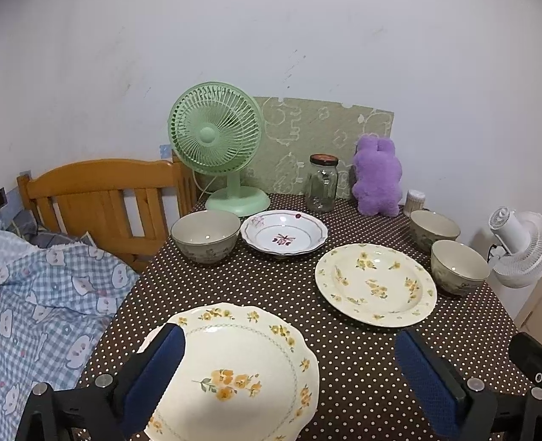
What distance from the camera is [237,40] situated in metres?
0.593

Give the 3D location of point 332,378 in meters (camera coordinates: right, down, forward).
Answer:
(0.072, 0.188, 0.267)

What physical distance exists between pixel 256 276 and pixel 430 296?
293mm

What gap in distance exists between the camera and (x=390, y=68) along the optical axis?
58.6 centimetres

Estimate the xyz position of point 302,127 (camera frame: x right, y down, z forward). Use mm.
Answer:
(84, -263, 698)

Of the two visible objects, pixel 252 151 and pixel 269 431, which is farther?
pixel 252 151

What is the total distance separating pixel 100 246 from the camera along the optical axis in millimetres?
909

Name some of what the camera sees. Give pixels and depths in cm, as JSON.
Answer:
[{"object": "scalloped plate", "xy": [238, 384], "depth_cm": 25.3}, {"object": "dotted counter", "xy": [353, 380], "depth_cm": 26.1}, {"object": "round plate", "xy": [375, 282], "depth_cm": 41.7}]

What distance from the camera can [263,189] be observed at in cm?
79.2

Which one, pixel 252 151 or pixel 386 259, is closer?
pixel 386 259

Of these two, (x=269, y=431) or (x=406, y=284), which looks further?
(x=406, y=284)

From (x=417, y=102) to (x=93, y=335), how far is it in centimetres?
105.0

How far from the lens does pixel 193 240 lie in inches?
18.78

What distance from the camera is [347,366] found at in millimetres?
282

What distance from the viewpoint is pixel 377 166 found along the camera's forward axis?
636mm

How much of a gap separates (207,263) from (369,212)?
0.435m

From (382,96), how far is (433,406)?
74.9 cm

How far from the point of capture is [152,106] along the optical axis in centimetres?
69.0
